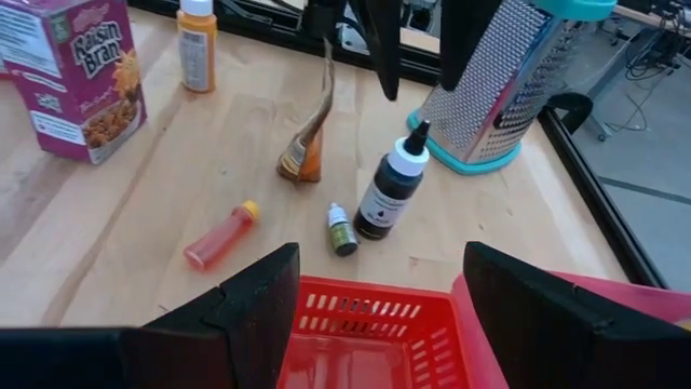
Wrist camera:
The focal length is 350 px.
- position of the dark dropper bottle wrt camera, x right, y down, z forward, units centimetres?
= [3.7, -1.3, 25.9]
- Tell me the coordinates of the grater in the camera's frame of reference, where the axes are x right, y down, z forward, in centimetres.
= [14.3, -8.7, 37.0]
